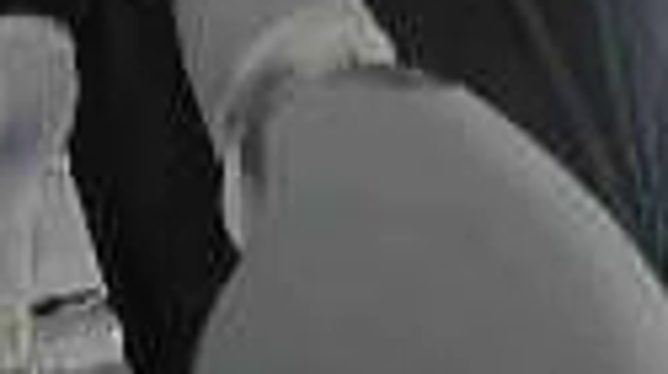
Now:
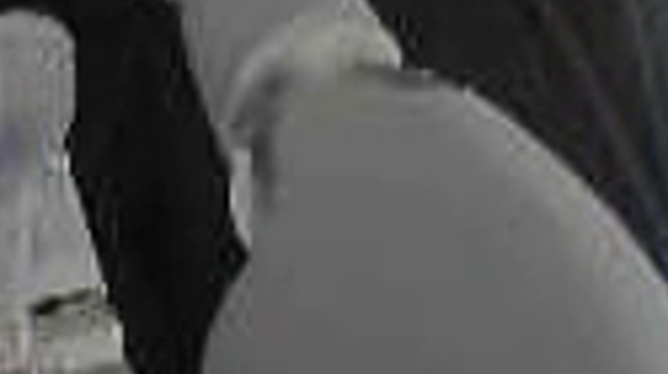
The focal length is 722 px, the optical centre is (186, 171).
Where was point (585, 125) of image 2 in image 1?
[545, 96]
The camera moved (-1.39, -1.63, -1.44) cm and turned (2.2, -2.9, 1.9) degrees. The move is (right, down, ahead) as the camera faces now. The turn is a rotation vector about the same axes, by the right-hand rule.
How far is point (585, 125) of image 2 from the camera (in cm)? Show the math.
Same point in image 1: (545, 96)
Lens distortion: too large to triangulate
Depth ≈ 102.2 cm
